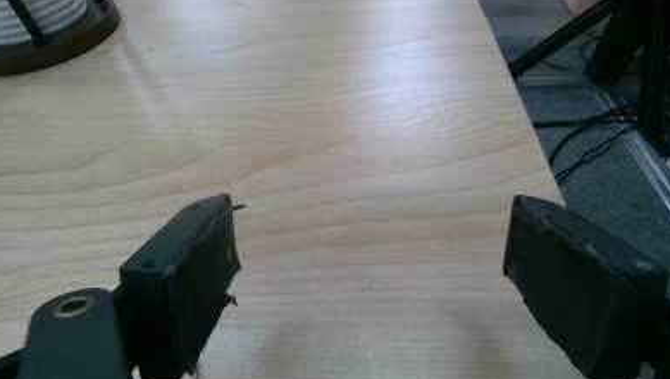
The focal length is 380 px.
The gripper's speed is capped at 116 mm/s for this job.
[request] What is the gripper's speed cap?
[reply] The gripper's speed is capped at 116 mm/s.
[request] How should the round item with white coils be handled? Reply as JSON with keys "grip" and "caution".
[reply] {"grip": "hold it by the dark rim", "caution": "keep the coils from coming loose"}
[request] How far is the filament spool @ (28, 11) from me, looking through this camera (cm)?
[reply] about 22 cm
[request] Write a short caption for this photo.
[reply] An open black gripper reaches over a mostly bare wooden surface.
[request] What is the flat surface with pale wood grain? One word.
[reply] Table
